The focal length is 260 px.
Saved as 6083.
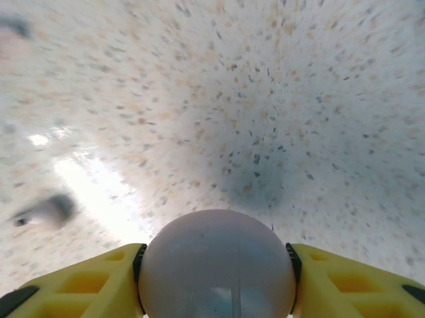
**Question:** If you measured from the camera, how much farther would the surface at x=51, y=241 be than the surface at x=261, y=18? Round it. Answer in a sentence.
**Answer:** How much farther the surface at x=51, y=241 is than the surface at x=261, y=18 from the camera: 3 cm.

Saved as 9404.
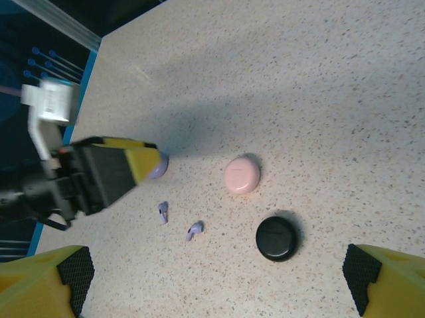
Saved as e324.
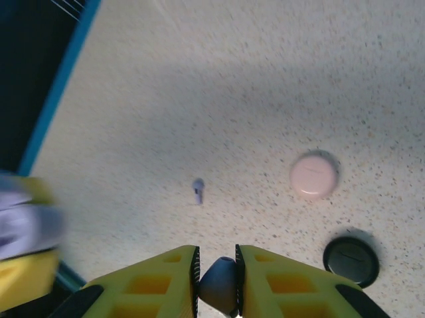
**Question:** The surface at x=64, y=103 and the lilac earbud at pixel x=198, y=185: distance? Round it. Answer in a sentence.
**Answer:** The actual distance between the surface at x=64, y=103 and the lilac earbud at pixel x=198, y=185 is close to 43 cm.

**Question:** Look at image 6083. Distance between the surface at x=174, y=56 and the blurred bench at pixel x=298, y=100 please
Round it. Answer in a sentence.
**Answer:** The real-world distance between the surface at x=174, y=56 and the blurred bench at pixel x=298, y=100 is approximately 6 cm.

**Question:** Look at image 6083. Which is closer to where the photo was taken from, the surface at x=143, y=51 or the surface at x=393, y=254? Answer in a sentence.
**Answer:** Between the surface at x=143, y=51 and the surface at x=393, y=254, the one that comes first in depth is the surface at x=143, y=51.

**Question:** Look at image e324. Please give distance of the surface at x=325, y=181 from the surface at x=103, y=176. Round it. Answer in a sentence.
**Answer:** The real-world distance between the surface at x=325, y=181 and the surface at x=103, y=176 is approximately 37 cm.

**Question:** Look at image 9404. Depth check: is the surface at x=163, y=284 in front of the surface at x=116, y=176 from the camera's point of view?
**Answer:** nope

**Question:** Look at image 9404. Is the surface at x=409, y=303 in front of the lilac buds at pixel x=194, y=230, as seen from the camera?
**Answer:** yep

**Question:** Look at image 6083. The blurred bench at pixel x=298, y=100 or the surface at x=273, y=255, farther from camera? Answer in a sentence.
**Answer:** Between the surface at x=273, y=255 and the blurred bench at pixel x=298, y=100, the one that lies farther from the camera is the blurred bench at pixel x=298, y=100.

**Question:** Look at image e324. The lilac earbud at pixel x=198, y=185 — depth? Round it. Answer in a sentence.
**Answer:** Seen from the camera, the lilac earbud at pixel x=198, y=185 lies at a depth of 36 cm.

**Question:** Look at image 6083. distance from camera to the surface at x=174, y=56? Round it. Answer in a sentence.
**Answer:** The camera sees the surface at x=174, y=56 at a depth of 12 cm.

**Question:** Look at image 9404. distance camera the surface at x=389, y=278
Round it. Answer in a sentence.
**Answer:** The surface at x=389, y=278 has a depth from the camera of 7 cm.

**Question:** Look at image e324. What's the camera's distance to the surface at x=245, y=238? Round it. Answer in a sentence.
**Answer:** The depth of the surface at x=245, y=238 is 32 cm.

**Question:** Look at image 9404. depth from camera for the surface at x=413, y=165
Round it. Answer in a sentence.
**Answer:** The camera is separated from the surface at x=413, y=165 by 24 cm.

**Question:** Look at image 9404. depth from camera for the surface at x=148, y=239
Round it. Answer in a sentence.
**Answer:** The scene depth at the surface at x=148, y=239 is 42 cm.

